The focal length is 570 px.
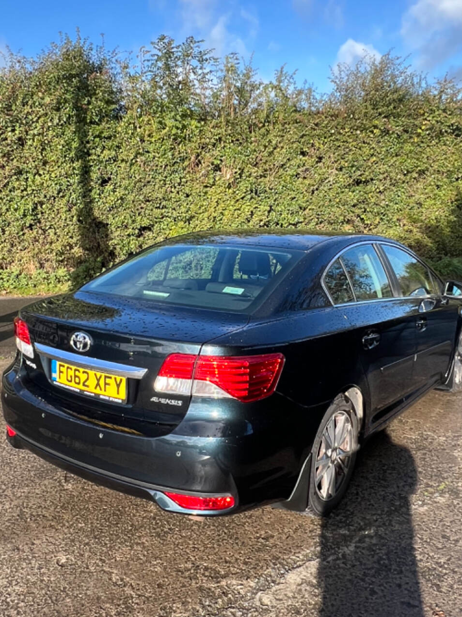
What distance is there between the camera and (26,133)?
30.5 feet

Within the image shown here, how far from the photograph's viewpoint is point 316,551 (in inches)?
112

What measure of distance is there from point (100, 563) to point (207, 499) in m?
0.66

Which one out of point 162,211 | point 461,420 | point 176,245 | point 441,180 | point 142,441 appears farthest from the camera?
point 441,180

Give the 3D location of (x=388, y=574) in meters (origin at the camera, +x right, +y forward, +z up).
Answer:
(0.74, 2.67, -1.25)

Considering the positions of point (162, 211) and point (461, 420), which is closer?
point (461, 420)

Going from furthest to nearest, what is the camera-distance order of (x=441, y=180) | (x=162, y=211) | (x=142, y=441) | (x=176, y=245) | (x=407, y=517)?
1. (x=441, y=180)
2. (x=162, y=211)
3. (x=176, y=245)
4. (x=407, y=517)
5. (x=142, y=441)

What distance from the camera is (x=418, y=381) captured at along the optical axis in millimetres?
4301

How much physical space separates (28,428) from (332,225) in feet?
31.5

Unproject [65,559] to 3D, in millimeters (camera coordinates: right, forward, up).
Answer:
(-800, 2714, -1212)

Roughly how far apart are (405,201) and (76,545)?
10793 mm

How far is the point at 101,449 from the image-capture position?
2.69m

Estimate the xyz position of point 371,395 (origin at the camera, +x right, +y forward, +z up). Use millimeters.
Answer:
(861, 3478, -535)

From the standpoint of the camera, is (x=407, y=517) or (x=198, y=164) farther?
(x=198, y=164)

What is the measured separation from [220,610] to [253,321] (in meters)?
1.29

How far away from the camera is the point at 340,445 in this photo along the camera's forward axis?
10.5 feet

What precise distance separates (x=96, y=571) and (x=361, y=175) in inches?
404

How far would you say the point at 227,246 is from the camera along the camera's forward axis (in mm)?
3664

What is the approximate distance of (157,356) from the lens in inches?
100

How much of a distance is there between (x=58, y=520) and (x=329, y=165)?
9555 millimetres

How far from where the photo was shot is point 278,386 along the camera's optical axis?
265 cm

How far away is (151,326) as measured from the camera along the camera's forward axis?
2.69m

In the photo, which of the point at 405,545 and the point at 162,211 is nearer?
the point at 405,545
